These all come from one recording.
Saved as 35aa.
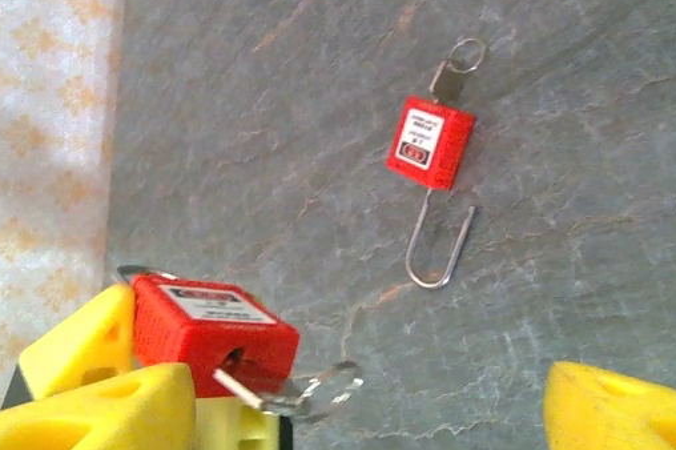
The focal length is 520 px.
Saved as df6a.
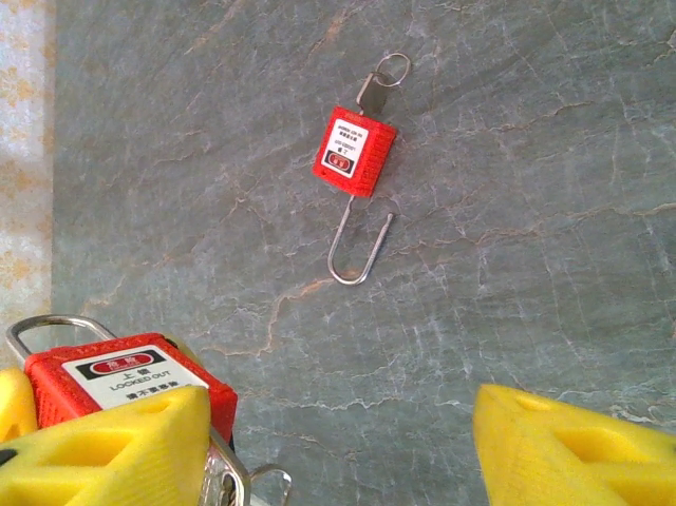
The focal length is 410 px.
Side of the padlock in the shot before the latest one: left.
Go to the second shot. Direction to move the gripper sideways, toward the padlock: left.
